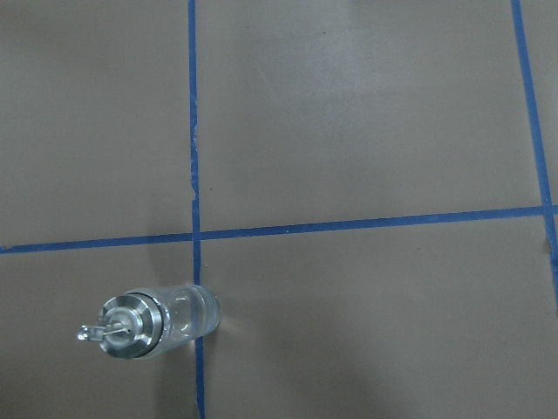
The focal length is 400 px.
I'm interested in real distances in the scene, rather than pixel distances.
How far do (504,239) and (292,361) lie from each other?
0.27 meters

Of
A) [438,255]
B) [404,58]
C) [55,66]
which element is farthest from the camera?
[55,66]

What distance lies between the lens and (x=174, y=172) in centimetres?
51.3

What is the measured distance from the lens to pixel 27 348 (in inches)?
20.11

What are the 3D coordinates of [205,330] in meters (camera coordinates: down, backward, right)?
(0.135, -0.444, -0.082)

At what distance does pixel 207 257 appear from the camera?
0.49 metres

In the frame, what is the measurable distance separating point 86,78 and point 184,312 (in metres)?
0.37

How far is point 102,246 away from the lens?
0.51 meters

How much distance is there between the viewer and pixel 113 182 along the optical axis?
52.3cm

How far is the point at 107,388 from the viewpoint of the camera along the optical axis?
0.49 m

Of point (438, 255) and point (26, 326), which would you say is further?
point (26, 326)

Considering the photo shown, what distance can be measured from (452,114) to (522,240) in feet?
0.53

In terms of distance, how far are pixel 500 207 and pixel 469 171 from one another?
0.171ft

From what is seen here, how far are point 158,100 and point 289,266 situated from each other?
0.904 feet

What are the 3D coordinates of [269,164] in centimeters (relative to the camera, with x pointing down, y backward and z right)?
(-5.4, -49.6, -1.3)

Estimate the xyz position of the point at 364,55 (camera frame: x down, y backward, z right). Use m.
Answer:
(-0.188, -0.496, 0.104)

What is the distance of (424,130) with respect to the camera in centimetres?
47.4

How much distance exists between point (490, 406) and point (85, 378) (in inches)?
18.44

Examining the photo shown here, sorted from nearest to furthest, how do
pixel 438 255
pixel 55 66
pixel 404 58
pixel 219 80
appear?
pixel 438 255 → pixel 404 58 → pixel 219 80 → pixel 55 66

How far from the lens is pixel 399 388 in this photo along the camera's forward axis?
17.39 inches

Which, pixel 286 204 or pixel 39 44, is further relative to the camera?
pixel 39 44

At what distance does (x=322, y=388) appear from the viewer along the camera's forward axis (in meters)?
0.45

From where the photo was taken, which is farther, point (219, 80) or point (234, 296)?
point (219, 80)
